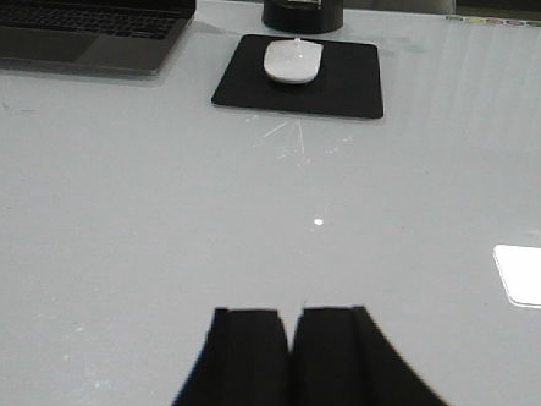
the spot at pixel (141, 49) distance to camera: 65.2cm
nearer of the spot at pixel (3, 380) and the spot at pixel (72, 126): The spot at pixel (3, 380)
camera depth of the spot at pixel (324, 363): 9.9cm
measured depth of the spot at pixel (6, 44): 64.3cm
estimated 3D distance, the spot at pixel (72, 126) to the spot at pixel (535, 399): 40.5cm
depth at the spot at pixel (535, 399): 30.0cm
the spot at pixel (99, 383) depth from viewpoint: 29.7cm
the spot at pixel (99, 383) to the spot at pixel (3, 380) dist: 4.6cm
